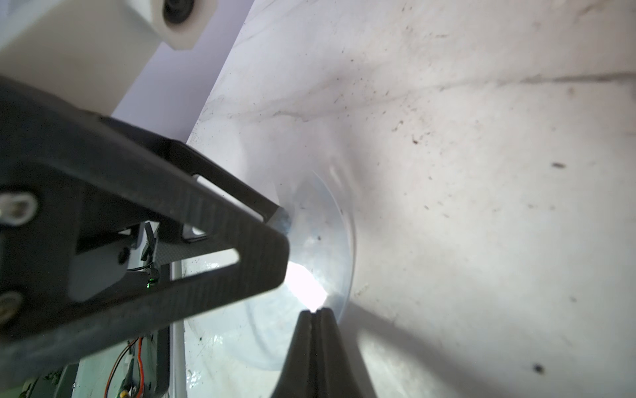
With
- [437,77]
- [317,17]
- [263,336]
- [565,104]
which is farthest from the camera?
[317,17]

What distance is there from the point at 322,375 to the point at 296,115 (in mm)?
144

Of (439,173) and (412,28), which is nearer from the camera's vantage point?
(439,173)

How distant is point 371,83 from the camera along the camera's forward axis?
0.120 meters

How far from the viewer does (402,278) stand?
8.4cm

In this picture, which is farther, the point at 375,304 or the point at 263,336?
the point at 263,336

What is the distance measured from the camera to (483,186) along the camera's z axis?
0.243ft

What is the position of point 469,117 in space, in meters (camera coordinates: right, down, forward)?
(0.057, -0.027, 0.082)

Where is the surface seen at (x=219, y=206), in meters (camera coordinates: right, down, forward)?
(-0.029, 0.003, 0.067)

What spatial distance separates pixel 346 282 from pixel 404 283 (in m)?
0.026

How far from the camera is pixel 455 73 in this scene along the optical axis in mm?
90

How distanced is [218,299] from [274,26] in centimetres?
25.8

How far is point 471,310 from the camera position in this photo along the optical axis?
0.068 meters

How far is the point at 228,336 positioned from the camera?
5.98 inches

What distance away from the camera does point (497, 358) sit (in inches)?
2.44

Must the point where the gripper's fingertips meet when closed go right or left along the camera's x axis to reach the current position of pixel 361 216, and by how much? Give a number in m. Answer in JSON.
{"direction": "right", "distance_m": 0.021}

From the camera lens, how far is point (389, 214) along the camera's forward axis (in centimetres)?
9.5

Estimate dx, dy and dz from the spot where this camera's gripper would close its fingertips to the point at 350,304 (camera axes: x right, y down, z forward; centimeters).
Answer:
(1.5, -0.7, 0.1)

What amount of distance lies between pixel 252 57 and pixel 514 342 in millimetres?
302

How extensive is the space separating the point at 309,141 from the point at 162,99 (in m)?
0.416

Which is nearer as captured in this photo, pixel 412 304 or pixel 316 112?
pixel 412 304

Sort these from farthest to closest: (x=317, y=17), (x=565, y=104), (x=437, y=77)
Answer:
(x=317, y=17) > (x=437, y=77) > (x=565, y=104)

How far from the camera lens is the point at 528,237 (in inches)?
2.50

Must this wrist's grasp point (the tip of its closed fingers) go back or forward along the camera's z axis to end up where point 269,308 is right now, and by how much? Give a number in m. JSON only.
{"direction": "forward", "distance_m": 0.036}

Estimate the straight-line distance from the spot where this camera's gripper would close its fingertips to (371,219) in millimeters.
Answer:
48

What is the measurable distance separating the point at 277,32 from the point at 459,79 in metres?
0.203

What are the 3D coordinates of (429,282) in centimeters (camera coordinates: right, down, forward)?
(4.0, 2.8, 7.8)
